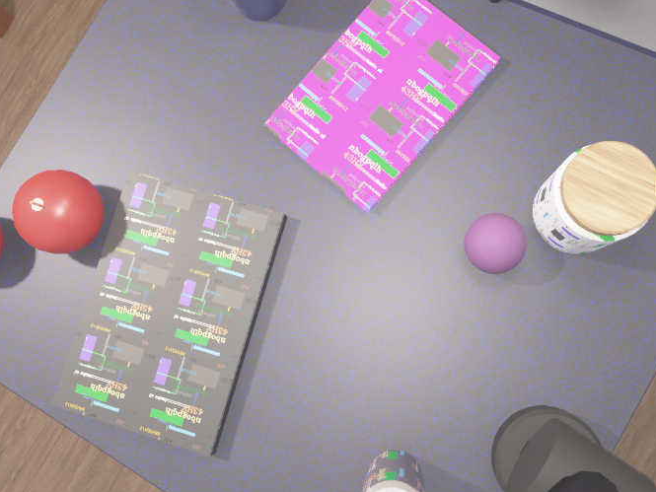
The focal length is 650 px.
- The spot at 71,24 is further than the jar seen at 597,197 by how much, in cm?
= 111.4
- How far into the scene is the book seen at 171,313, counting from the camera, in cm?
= 63.5
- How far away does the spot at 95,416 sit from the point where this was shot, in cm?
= 63.1
